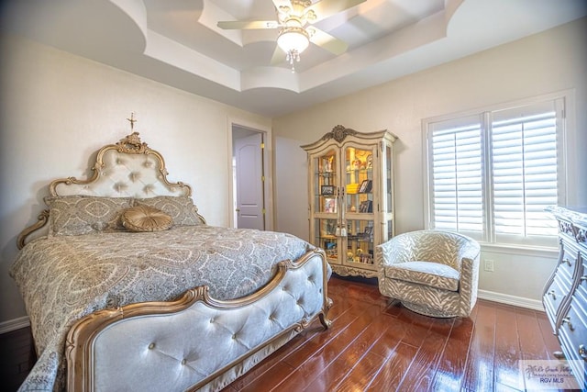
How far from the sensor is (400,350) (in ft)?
5.85

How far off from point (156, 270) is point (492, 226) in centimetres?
300

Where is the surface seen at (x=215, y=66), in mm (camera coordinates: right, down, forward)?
(-981, -1619, 3139)

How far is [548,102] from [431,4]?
1.37 metres

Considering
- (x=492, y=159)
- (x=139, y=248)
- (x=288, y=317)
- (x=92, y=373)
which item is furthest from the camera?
(x=492, y=159)

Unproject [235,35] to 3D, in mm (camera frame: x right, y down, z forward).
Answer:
(-633, -1744, 2725)

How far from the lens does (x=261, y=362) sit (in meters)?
1.69

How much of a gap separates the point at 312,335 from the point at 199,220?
1.82 metres

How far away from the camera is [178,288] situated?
3.99 feet

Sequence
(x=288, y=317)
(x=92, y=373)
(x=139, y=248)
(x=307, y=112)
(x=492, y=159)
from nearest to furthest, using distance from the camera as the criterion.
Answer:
(x=92, y=373) < (x=139, y=248) < (x=288, y=317) < (x=492, y=159) < (x=307, y=112)

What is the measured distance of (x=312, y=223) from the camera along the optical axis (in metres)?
3.52

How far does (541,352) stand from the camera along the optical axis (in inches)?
66.7

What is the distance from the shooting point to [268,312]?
1.61m

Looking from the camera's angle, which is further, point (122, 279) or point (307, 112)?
point (307, 112)

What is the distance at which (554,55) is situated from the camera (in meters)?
2.25

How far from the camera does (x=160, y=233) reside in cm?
218

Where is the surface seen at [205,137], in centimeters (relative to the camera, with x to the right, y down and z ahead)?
(-126, -84, 360)

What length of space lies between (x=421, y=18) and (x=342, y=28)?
0.75 meters

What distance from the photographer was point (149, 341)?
3.52 ft

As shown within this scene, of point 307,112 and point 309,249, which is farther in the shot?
point 307,112

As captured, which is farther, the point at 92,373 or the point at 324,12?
the point at 324,12

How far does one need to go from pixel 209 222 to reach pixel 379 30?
10.3 ft

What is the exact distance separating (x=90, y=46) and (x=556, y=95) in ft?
14.1
